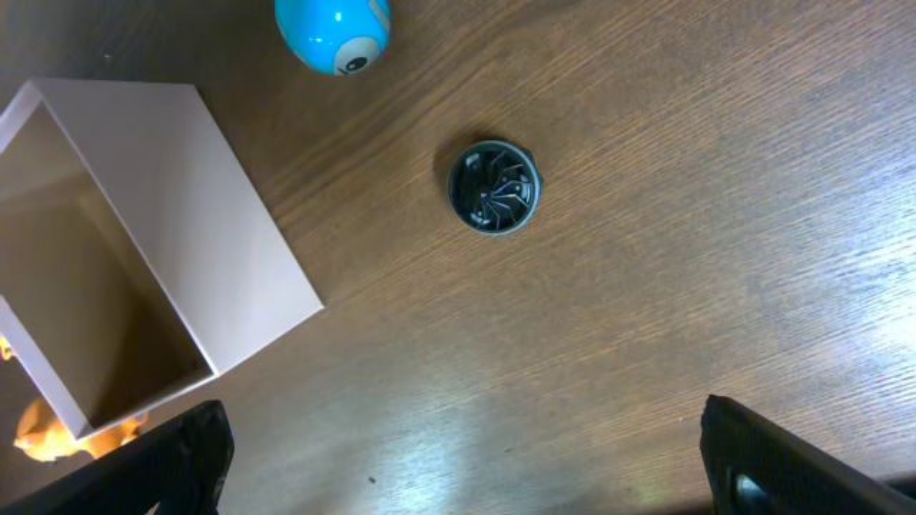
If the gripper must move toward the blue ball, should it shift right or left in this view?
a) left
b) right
a

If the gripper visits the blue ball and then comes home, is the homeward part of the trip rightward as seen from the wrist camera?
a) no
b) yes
b

